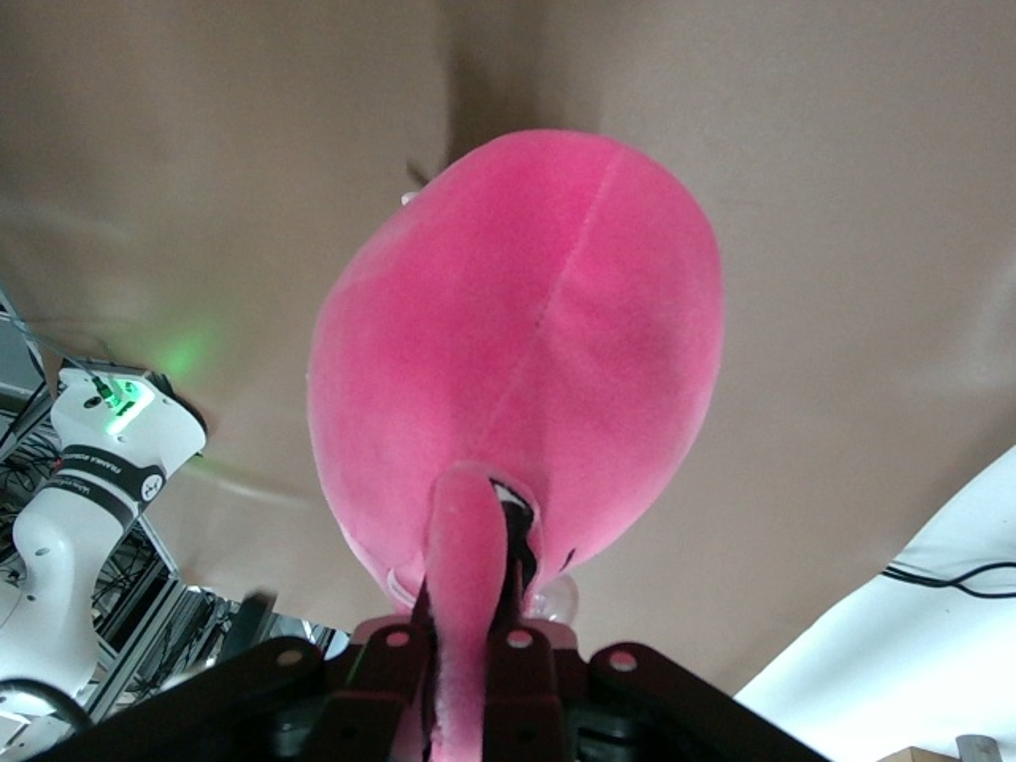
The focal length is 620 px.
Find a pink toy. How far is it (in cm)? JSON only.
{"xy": [519, 334], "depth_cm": 16.6}
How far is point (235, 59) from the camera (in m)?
0.498
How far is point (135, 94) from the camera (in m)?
0.542
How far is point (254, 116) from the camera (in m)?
0.530
